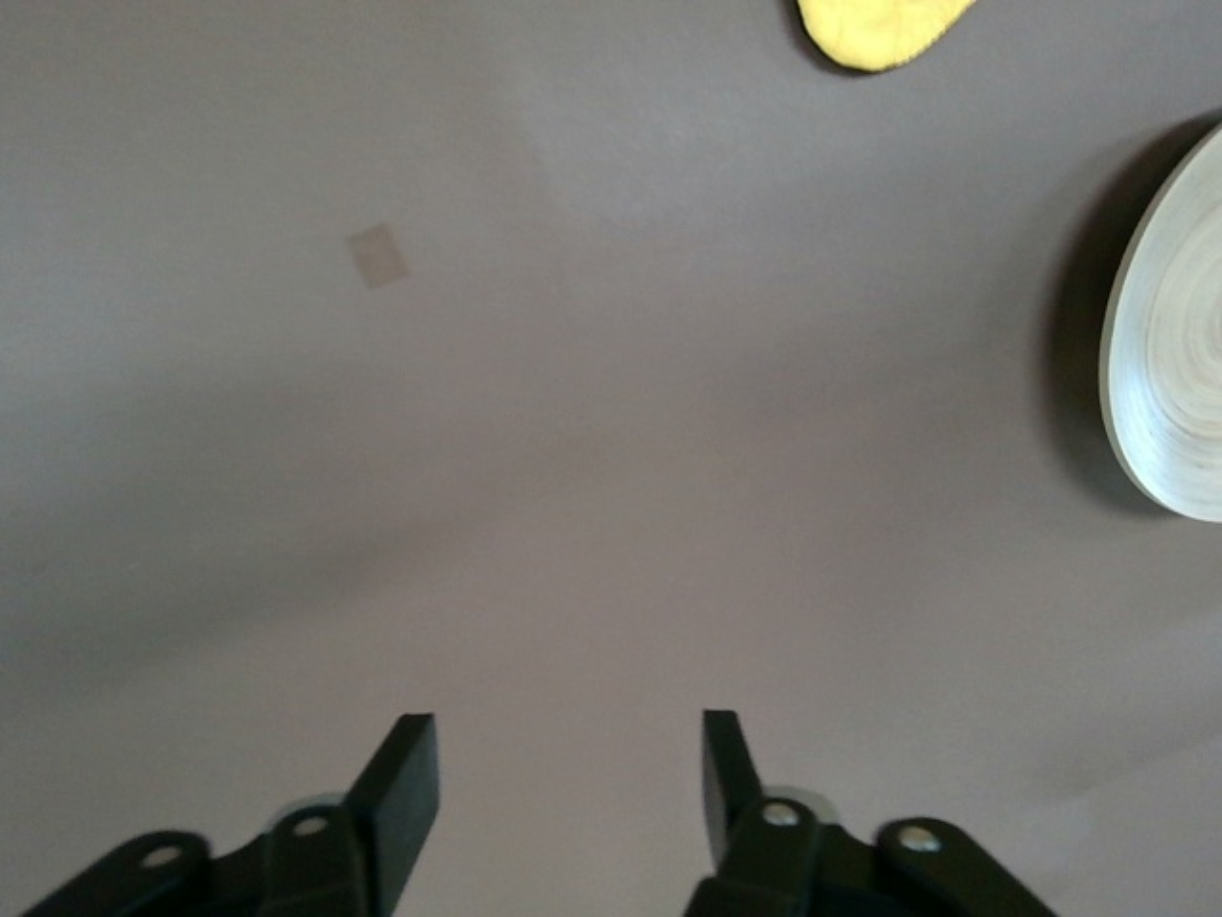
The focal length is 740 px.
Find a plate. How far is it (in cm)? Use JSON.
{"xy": [1159, 354], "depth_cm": 49.4}
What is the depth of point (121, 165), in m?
0.358
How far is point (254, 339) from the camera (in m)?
0.392
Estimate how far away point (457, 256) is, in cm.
40.4
